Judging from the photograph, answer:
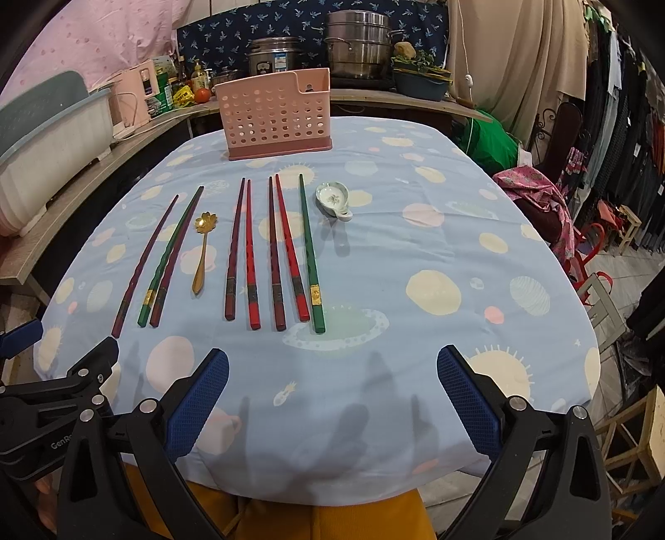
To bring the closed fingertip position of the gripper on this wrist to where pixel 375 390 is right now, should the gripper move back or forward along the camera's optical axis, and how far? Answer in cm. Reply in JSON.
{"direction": "forward", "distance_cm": 2.3}

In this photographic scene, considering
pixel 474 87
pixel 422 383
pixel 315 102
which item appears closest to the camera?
pixel 422 383

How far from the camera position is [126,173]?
53.5cm

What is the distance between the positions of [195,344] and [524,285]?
29.9 cm

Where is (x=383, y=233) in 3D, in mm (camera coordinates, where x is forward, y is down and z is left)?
(250, -46, -49)

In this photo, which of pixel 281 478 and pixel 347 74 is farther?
pixel 347 74

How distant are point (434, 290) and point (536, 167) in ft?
4.57

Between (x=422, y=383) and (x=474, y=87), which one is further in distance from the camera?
(x=474, y=87)

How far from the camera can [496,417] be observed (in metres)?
0.06

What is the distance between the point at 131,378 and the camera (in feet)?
0.49

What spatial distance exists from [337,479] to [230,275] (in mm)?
179

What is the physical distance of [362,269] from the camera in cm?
22.0

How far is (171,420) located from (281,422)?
0.09 m

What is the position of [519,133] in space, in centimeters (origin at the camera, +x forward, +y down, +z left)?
(98.7, -81.3, -103.6)

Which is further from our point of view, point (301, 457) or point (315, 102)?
point (315, 102)

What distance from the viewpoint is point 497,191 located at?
0.33 m

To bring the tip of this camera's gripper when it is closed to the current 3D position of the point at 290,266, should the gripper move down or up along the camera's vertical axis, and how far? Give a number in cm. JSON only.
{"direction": "up", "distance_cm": 4.8}

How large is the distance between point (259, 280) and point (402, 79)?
3.178 ft

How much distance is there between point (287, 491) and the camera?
0.364ft

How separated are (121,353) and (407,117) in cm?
105.5

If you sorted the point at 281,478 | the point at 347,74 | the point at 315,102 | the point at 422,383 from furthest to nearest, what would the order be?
the point at 347,74, the point at 315,102, the point at 422,383, the point at 281,478

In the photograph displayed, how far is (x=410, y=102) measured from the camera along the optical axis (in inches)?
27.73

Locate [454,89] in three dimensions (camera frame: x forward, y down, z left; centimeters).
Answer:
(89.5, -92.2, -58.7)

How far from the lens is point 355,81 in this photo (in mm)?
797

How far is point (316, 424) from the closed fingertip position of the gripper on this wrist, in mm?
54

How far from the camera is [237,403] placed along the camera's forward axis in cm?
14.5

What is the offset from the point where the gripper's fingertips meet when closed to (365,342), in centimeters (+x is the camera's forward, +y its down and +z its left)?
(4.6, 0.7, -2.1)
